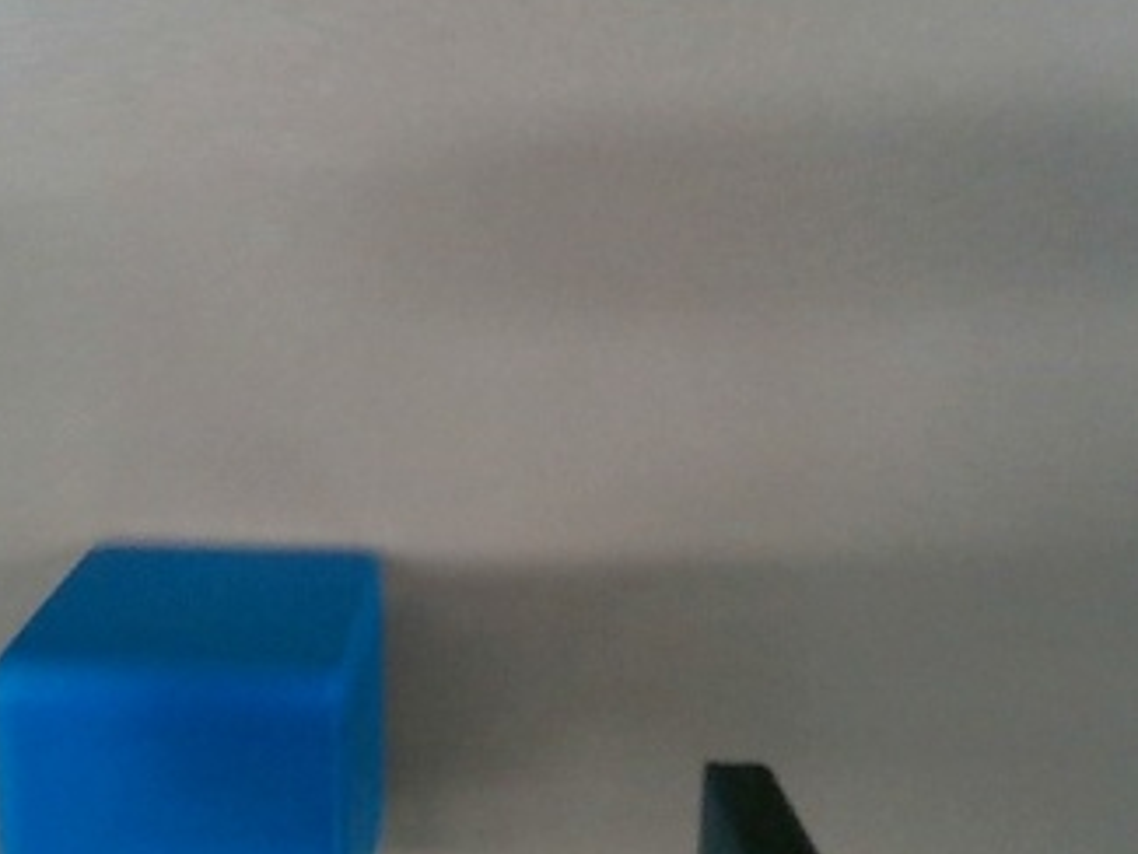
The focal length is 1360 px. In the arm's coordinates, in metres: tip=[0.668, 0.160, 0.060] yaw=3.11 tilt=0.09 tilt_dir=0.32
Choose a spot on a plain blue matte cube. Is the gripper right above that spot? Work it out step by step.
Plain blue matte cube: at (183, 771)
Spot straight below the gripper: (333, 743)
Offset right in the image: about -0.020 m
Offset up in the image: about -0.004 m
Image right, in the arm's axes = (cos(yaw), sin(yaw)) = (cos(3.11), sin(3.11)) = (-1.000, 0.032)
Image up, in the arm's axes = (-sin(yaw), cos(yaw)) = (-0.032, -1.000)
Move = offset right * image right + offset up * image up = -0.020 * (-1.000, 0.032) + (-0.004) * (-0.032, -1.000) = (0.020, 0.003) m
New position = tip + move = (0.668, 0.160) + (0.020, 0.003) = (0.688, 0.163) m
Length of the move = sqrt(0.020^2 + 0.003^2) = 0.02022 m
Lined up (within 0.02 m)? 0.02022 >= 0.02, so no
